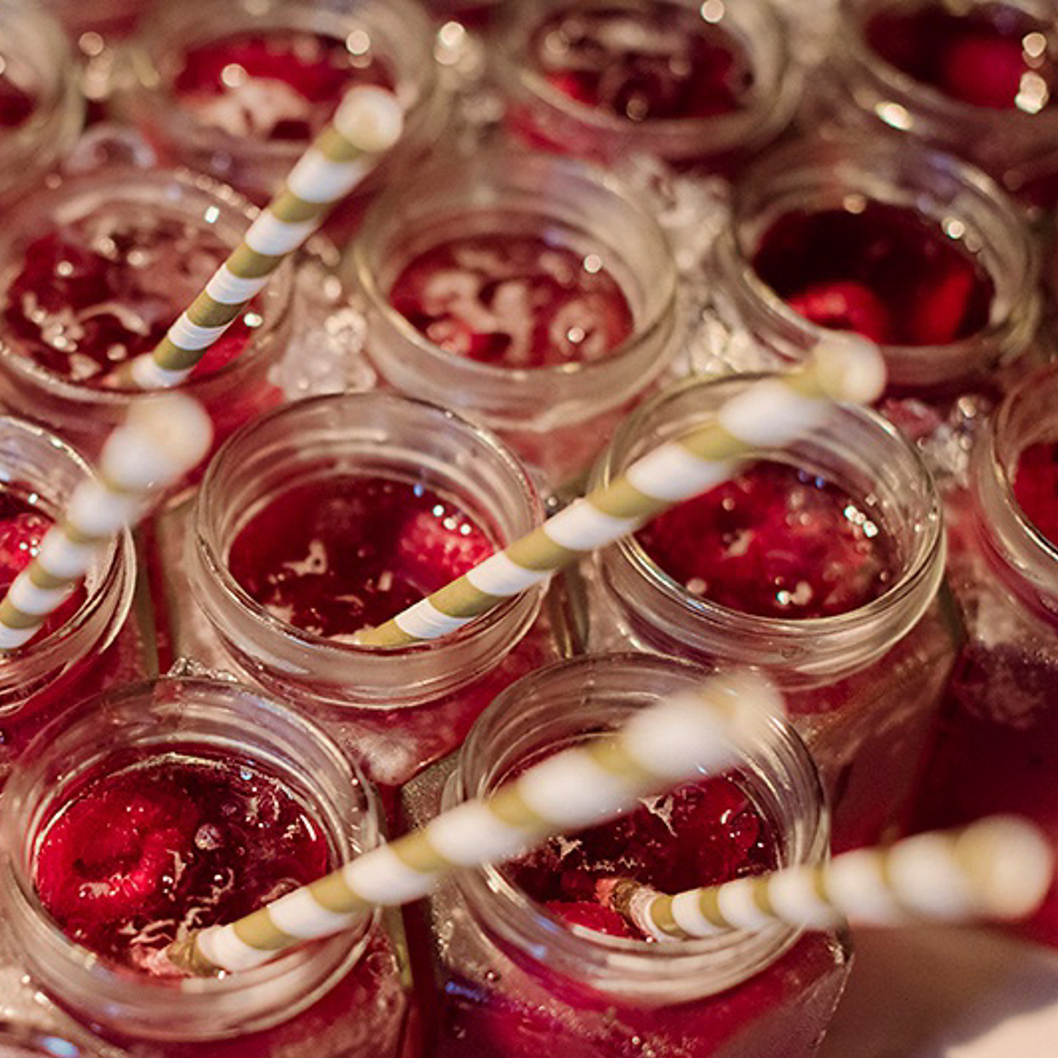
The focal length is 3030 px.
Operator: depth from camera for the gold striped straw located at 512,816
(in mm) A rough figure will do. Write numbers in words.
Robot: four hundred twenty-five millimetres
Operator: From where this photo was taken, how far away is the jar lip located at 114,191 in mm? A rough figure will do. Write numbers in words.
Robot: five hundred ninety millimetres
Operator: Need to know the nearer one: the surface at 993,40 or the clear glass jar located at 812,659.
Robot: the clear glass jar located at 812,659
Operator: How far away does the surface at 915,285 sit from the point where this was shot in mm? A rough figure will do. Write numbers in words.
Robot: five hundred ninety-one millimetres
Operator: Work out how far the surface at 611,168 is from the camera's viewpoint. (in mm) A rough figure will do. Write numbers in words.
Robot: six hundred ten millimetres
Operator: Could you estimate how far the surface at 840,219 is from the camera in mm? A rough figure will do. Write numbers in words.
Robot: six hundred two millimetres
